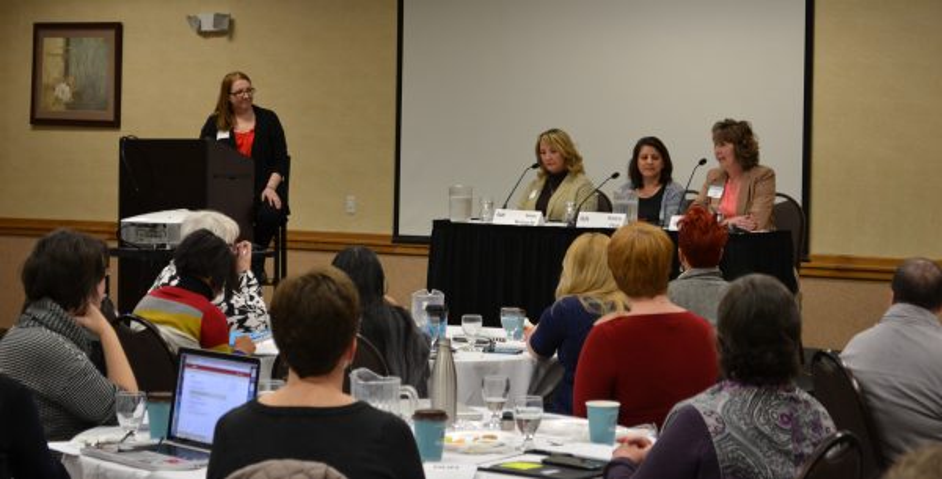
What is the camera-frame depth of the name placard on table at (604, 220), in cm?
1161.4
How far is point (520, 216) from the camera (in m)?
12.199
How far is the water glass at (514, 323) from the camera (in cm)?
909.3
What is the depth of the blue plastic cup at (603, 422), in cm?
556.5
